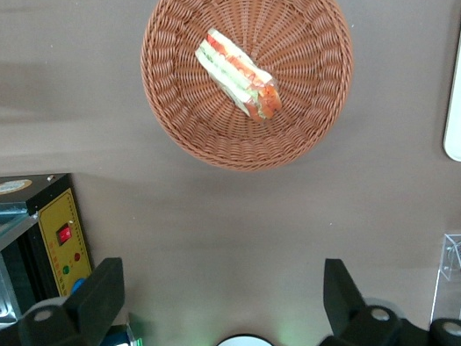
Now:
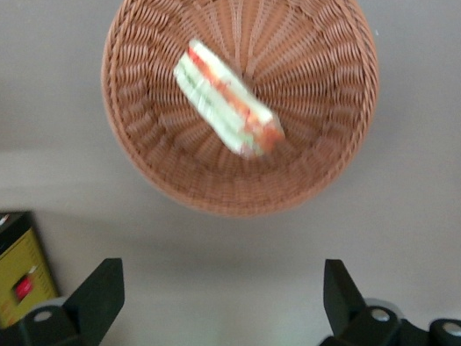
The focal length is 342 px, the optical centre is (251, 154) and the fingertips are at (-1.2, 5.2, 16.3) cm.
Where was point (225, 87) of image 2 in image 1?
[236, 59]
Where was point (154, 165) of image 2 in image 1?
[178, 127]
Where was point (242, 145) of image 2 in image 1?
[249, 99]
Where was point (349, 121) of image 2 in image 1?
[332, 93]
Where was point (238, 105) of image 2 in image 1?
[246, 71]
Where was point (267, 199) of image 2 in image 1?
[267, 156]
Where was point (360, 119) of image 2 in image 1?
[340, 91]
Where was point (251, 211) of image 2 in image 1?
[254, 164]
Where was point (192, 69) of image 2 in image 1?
[210, 50]
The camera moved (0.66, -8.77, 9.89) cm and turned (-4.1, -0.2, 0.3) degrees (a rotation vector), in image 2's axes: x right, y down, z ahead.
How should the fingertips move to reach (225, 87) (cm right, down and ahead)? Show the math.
Match in image 1: (236, 59)
Lens distortion: small
With the camera's turn undone = (236, 59) rotated by (4.1, 0.2, -0.3) degrees = (236, 32)
Shift in y = 32 - 87 = -55 px
Pixels from centre = 32 - 154 = -122 px
Depth = (focal length * move down - pixels from centre * move ahead) / shift = (342 * (-8.77) - (-122) * 9.89) / (-55) = (-2999.34 - (-1206.58)) / (-55) = -1792.76 / (-55) = 32.6 cm
Right of the camera = (x - centre x) * depth / focal length = (225 - 251) * 32.6 / 342 = -2.5 cm
Down from the camera = (y - centre y) * depth / focal length = (87 - 154) * 32.6 / 342 = -6.4 cm
Offset = (right, down, depth) - fingertips = (-2.5, -6.4, 32.6) - (-1.2, 5.2, 16.3) = (-1.3, -11.6, 16.3) cm
Would the fingertips close on that exact spot? no
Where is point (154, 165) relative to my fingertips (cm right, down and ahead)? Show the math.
Match in image 1: (178, 127)
Lens distortion: small
With the camera's turn undone = (178, 127) rotated by (4.1, 0.2, -0.3) degrees = (178, 103)
Shift in y = 103 - 165 = -62 px
Pixels from centre = 103 - 154 = -51 px
Depth = (focal length * move down - pixels from centre * move ahead) / shift = (342 * (-8.77) - (-51) * 9.89) / (-62) = (-2999.34 - (-504.39)) / (-62) = -2494.95 / (-62) = 40.2 cm
Right of the camera: about -11.6 cm
Down from the camera: about 1.3 cm
Offset = (right, down, depth) - fingertips = (-11.6, 1.3, 40.2) - (-1.2, 5.2, 16.3) = (-10.4, -3.9, 23.9) cm
Would the fingertips close on that exact spot? no
